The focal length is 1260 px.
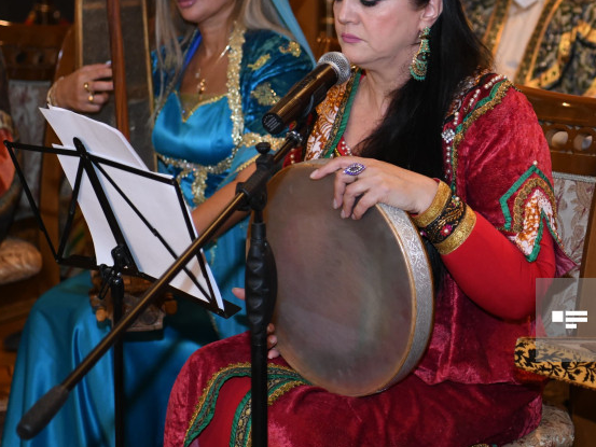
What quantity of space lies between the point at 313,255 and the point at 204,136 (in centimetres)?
94

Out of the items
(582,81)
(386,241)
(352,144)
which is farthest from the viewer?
(582,81)

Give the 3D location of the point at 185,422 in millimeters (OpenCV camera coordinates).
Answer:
(-214, 384, 2473)

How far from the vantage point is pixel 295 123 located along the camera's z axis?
196 cm

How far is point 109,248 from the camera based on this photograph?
2448 mm

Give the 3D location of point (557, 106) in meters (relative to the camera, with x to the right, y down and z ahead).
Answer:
(0.58, -0.26, 2.79)

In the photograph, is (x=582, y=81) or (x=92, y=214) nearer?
(x=92, y=214)

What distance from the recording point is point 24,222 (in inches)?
164

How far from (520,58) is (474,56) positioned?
191 cm

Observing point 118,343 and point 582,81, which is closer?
point 118,343

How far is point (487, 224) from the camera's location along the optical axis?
2204 millimetres

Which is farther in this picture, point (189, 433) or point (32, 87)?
point (32, 87)

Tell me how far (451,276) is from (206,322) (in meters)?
0.84

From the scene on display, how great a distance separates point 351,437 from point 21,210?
2282mm

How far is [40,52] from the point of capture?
4.15 meters

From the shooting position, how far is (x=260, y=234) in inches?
73.2

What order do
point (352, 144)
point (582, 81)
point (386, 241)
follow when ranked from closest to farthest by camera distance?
point (386, 241) → point (352, 144) → point (582, 81)

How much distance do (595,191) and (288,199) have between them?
714mm

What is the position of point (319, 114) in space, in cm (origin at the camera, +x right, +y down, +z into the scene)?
(5, -23, 267)

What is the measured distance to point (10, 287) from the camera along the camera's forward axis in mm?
3940

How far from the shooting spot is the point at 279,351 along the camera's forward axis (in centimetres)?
242

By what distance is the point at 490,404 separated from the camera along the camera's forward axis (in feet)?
7.71

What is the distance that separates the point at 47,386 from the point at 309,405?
0.93 meters
